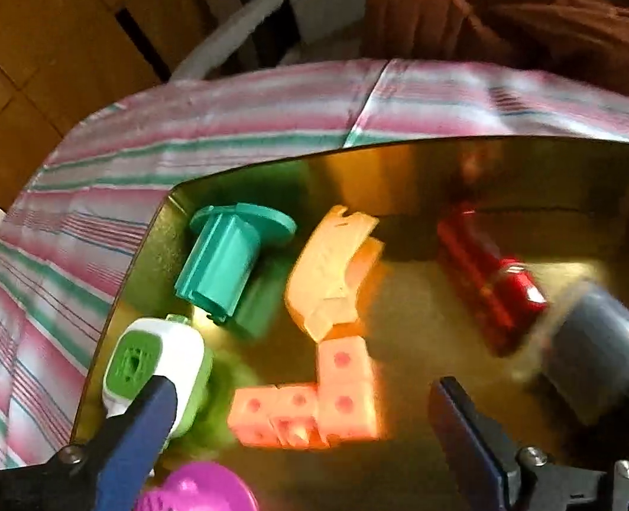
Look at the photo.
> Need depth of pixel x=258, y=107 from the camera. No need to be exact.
Depth: 34 centimetres.
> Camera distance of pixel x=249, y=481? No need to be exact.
15 centimetres.
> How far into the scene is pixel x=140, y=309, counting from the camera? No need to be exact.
Approximately 19 centimetres.
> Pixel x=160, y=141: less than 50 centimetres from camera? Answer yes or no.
yes
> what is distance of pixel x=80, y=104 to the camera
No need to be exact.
80 centimetres or so.
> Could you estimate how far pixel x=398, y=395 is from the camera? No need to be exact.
Around 15 centimetres.
